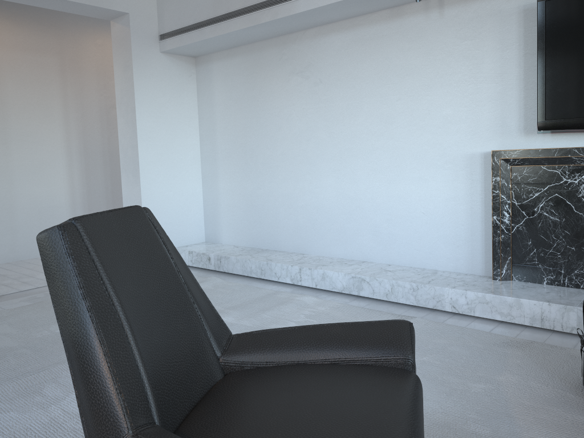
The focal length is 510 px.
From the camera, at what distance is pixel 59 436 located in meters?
1.74

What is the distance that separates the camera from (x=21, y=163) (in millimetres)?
5083

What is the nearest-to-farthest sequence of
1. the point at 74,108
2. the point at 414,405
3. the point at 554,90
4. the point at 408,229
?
the point at 414,405 < the point at 554,90 < the point at 408,229 < the point at 74,108

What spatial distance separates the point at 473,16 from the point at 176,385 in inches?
108

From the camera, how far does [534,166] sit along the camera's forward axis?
2836 millimetres

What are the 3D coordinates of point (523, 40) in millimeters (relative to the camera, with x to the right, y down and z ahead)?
(1305, -892, 2844)

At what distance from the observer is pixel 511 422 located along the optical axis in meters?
1.72

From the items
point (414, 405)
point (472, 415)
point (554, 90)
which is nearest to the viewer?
point (414, 405)

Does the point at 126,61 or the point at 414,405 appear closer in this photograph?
the point at 414,405

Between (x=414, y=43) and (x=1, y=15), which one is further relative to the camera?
(x=1, y=15)

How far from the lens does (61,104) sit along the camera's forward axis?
5374 millimetres

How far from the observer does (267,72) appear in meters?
4.14

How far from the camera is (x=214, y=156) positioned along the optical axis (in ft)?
15.3

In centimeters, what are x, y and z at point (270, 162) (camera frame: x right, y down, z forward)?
(-18, -30, 420)

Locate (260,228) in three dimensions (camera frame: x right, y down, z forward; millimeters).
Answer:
(-267, 260, 4343)

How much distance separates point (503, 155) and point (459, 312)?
92 cm

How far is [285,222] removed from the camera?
415cm

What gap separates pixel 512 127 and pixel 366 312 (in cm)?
137

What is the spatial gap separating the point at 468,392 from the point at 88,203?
188 inches

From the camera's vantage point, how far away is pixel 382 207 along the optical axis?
3541mm

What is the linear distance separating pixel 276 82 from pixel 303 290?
5.52 feet

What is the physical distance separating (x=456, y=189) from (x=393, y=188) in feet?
1.47

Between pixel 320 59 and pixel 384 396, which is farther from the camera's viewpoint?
pixel 320 59
